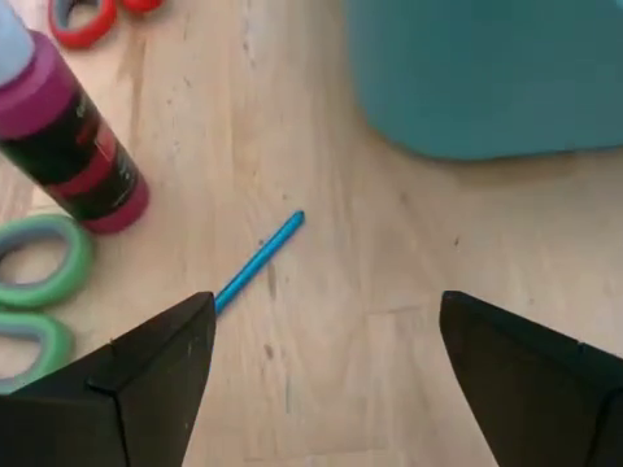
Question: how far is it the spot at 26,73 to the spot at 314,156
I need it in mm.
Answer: 111

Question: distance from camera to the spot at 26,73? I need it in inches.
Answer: 4.3

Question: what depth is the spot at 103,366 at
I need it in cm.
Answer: 6.3

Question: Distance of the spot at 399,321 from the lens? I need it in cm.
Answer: 15.2

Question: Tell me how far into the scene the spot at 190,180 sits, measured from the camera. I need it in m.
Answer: 0.184

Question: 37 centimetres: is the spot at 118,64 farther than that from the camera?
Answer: no

